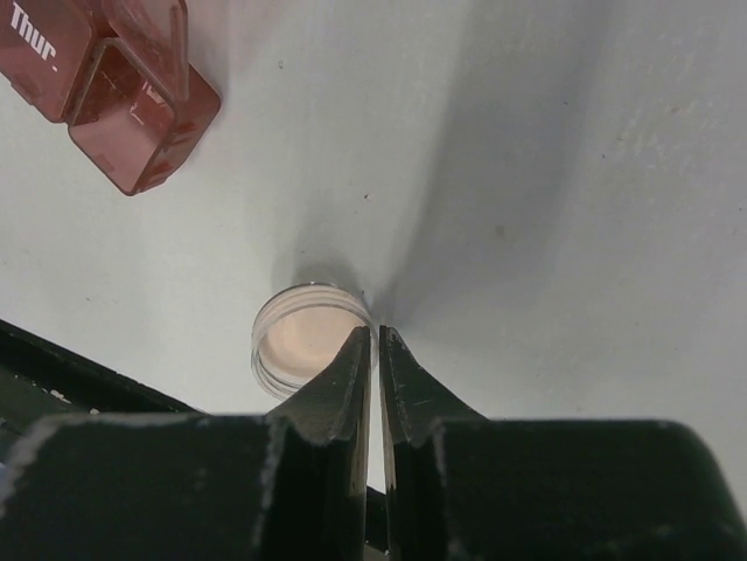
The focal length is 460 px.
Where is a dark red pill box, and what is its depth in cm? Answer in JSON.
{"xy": [102, 67], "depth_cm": 12.1}
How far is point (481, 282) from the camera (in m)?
0.135
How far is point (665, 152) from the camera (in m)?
0.103
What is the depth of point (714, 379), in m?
0.125
